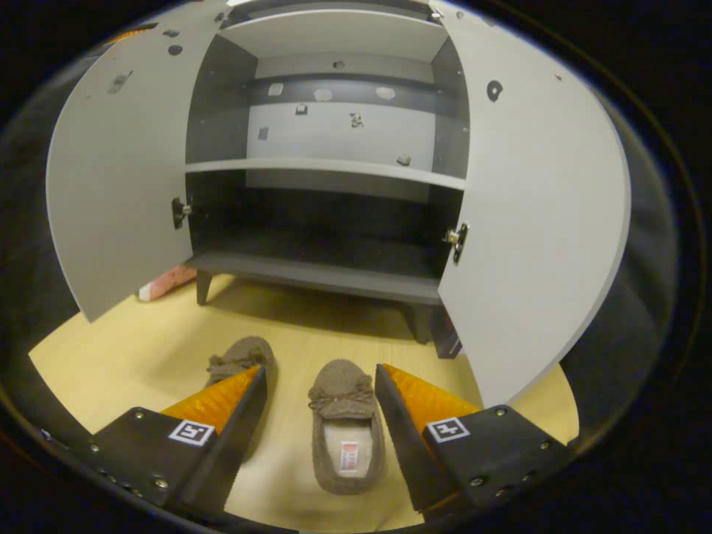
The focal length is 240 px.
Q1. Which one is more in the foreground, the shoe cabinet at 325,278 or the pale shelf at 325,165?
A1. The pale shelf

